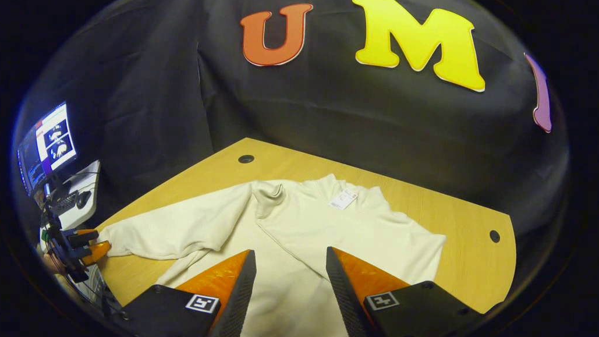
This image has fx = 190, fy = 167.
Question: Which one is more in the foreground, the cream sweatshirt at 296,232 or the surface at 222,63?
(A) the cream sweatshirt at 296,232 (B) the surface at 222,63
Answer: (A)

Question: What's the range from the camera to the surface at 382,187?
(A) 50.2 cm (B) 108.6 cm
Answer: (A)

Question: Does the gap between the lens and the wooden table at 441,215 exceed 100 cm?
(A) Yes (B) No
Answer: (B)

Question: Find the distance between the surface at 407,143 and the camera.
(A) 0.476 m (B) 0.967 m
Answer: (A)

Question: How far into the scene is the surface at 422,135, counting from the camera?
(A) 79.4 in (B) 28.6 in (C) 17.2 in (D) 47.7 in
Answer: (C)

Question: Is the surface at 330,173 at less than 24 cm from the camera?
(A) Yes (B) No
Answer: (B)

